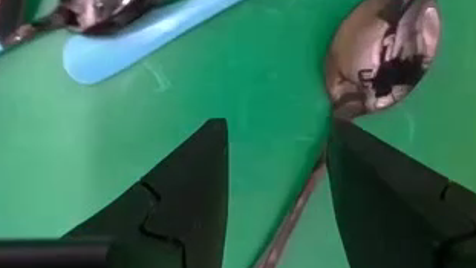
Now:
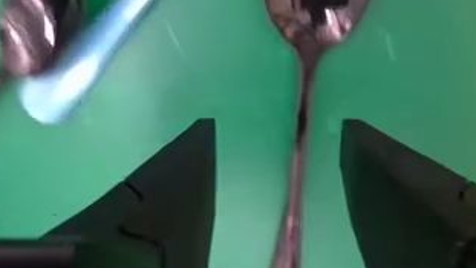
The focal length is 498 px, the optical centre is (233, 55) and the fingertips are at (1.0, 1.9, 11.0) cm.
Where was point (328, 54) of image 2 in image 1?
[358, 119]
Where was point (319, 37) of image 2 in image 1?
[367, 104]
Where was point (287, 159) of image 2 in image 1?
[287, 201]
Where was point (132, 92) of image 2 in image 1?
[169, 82]
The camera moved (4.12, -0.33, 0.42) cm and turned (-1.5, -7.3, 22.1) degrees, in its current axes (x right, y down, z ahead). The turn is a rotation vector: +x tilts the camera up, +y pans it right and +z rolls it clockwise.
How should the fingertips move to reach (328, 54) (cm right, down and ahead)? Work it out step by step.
In image 1: (358, 119)
Lens distortion: small
With the camera's turn undone = (358, 119) rotated by (1.5, 7.3, -22.1) degrees = (440, 42)
Shift in x = 440 - 328 = 112 px
Pixels from centre = 440 - 233 = 207 px
Depth = (focal length * move right - pixels from centre * move ahead) / shift = (498 * 4.12 - 207 * 0.42) / 112 = (2051.76 - 86.94) / 112 = 1964.82 / 112 = 17.5 cm
Right of the camera = (x - centre x) * depth / focal length = (328 - 233) * 17.5 / 498 = 3.3 cm
Down from the camera = (y - centre y) * depth / focal length = (54 - 55) * 17.5 / 498 = 0.0 cm
Offset = (right, down, depth) - fingertips = (3.3, 0.0, 17.5) - (1.0, 1.9, 11.0) = (2.3, -1.9, 6.5) cm
Between the fingers? no
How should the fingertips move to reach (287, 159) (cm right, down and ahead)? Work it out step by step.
In image 1: (287, 201)
Lens distortion: small
With the camera's turn undone = (287, 201) rotated by (1.5, 7.3, -22.1) degrees = (401, 147)
Shift in x = 401 - 287 = 114 px
Pixels from centre = 401 - 233 = 168 px
Depth = (focal length * move right - pixels from centre * move ahead) / shift = (498 * 4.12 - 168 * 0.42) / 114 = (2051.76 - 70.56) / 114 = 1981.2 / 114 = 17.4 cm
Right of the camera = (x - centre x) * depth / focal length = (287 - 233) * 17.4 / 498 = 1.9 cm
Down from the camera = (y - centre y) * depth / focal length = (159 - 55) * 17.4 / 498 = 3.6 cm
Offset = (right, down, depth) - fingertips = (1.9, 3.6, 17.4) - (1.0, 1.9, 11.0) = (0.9, 1.7, 6.4) cm
Between the fingers? no
